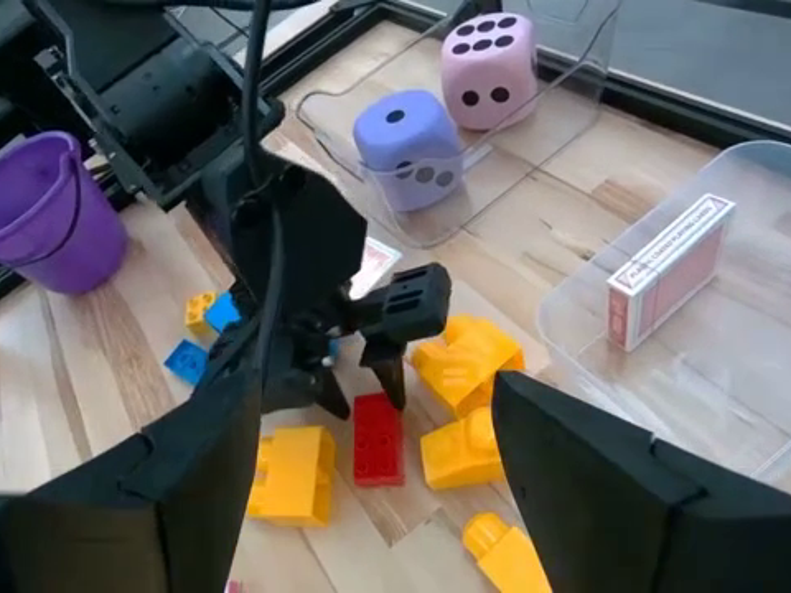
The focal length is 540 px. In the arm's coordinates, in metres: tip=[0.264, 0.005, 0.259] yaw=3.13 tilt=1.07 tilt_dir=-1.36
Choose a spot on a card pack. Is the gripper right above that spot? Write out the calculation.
Card pack: pixel (671, 261)
Spot straight below the gripper: below the picture
Offset right in the picture ≈ 0.130 m
Offset up in the picture ≈ 0.166 m
Picture right, in the arm's axes = (cos(yaw), sin(yaw)) = (cos(3.13), sin(3.13)) = (-1.000, 0.012)
Picture up, in the arm's axes = (-sin(yaw), cos(yaw)) = (-0.012, -1.000)
Move = offset right · picture right + offset up · picture up = 0.130 · (-1.000, 0.012) + 0.166 · (-0.012, -1.000) = (-0.132, -0.164) m
Goal = tip + move = (0.264, 0.005) + (-0.132, -0.164) = (0.132, -0.159) m
Distance to move = √((-0.132)² + (-0.164)²) = 0.211 m
Lined up (within 0.02 m)? 0.211 ≥ 0.02, so no
